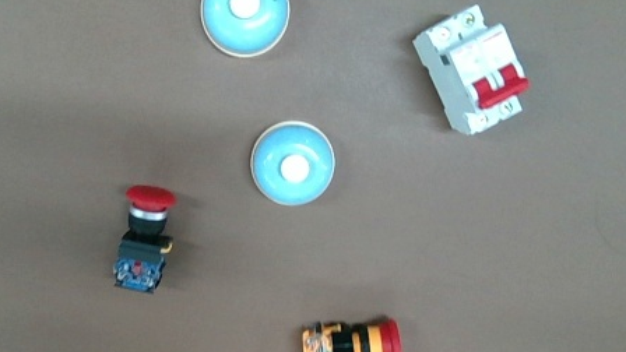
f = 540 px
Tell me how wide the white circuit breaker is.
approx. 5.9 centimetres
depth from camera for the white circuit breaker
approx. 33.6 centimetres
